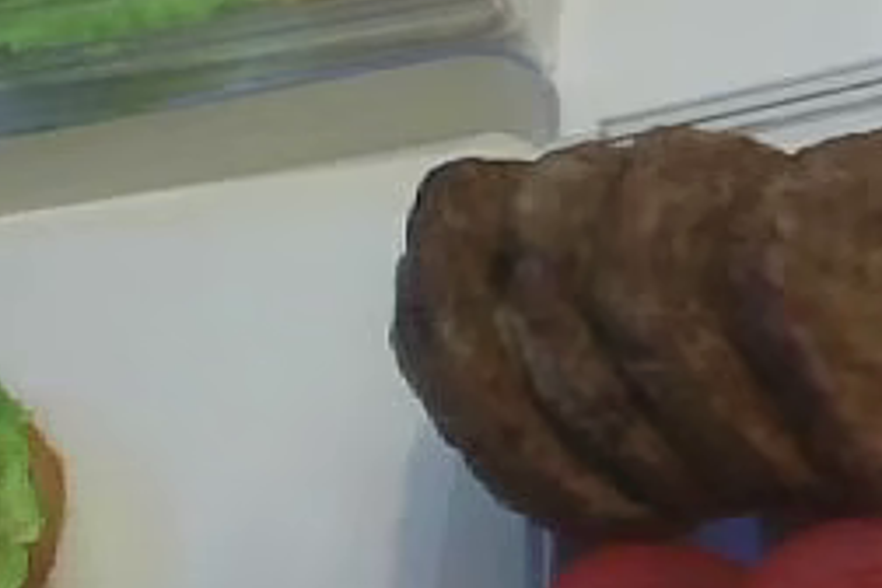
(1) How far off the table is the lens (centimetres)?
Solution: 34.9 centimetres.
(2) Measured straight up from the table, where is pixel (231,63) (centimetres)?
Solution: 3.4 centimetres.
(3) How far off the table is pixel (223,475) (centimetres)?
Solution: 0.0 centimetres.
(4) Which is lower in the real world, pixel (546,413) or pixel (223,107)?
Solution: Pixel (223,107).
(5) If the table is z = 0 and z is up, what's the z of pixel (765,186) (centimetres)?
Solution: 6.5 centimetres.
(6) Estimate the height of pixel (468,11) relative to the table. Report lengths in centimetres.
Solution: 3.7 centimetres.
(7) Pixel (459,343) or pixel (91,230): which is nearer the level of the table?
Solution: Pixel (91,230).
